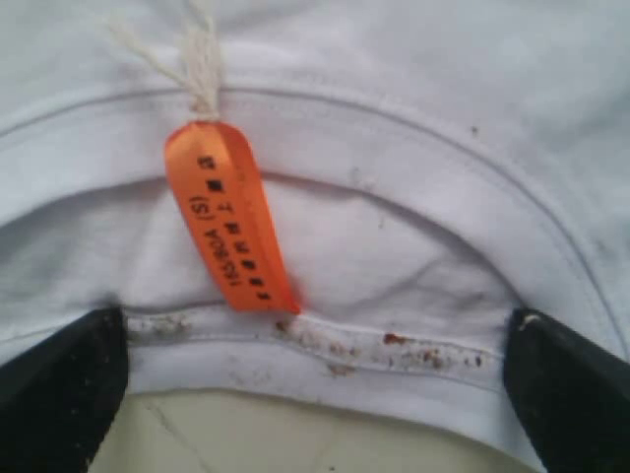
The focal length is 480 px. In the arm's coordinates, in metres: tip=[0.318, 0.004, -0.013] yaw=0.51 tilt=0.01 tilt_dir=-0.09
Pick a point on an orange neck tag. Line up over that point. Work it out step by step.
Orange neck tag: pixel (231, 222)
Going straight down, the gripper lands at: (319, 340)
Error right in the image ≈ -0.018 m
Error up in the image ≈ 0.036 m
Image right, in the arm's axes = (cos(yaw), sin(yaw)) = (cos(0.51), sin(0.51)) = (0.873, 0.488)
Image up, in the arm's axes = (-sin(yaw), cos(yaw)) = (-0.488, 0.873)
Move = error right × image right + error up × image up = -0.018 × (0.873, 0.488) + 0.036 × (-0.488, 0.873) = (-0.033, 0.023) m
Goal = tip + move = (0.318, 0.004) + (-0.033, 0.023) = (0.285, 0.027) m
Length of the move = √((-0.033)² + 0.023²) = 0.040 m
Lined up to begin with (within 0.02 m)? 0.040 ≥ 0.02, so no
